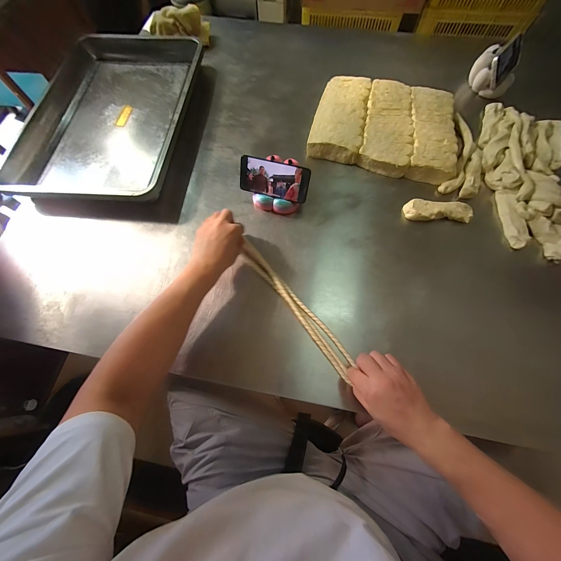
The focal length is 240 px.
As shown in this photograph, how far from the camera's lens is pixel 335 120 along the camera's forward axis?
2.076 ft

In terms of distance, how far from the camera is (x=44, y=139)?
0.673 metres

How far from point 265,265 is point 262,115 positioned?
47.8 centimetres

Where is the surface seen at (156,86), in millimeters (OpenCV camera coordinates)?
(-386, -603, 760)

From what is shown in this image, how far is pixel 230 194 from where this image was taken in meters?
0.611

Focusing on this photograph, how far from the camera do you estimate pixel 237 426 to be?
508 millimetres

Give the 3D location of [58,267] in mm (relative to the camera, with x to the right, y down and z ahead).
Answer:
(-684, -39, 755)

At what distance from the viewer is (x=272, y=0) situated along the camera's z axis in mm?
1648

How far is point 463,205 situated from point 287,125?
0.494 metres

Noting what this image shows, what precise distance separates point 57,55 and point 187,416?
1246mm

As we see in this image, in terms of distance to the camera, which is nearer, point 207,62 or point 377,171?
point 377,171

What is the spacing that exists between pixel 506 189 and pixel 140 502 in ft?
3.510

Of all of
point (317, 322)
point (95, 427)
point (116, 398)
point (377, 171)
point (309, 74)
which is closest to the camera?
point (95, 427)

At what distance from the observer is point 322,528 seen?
30.7cm

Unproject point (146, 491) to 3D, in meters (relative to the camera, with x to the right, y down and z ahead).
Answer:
(-0.289, 0.454, 0.526)

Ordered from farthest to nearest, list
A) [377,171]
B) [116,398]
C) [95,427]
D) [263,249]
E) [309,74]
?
[309,74], [377,171], [263,249], [116,398], [95,427]

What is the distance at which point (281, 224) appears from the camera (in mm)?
581

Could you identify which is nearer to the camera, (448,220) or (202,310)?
(202,310)

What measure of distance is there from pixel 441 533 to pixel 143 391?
21.20 inches

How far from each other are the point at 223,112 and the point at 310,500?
918mm

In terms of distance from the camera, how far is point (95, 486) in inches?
9.01

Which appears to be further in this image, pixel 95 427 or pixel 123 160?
pixel 123 160

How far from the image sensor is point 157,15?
2.581 ft
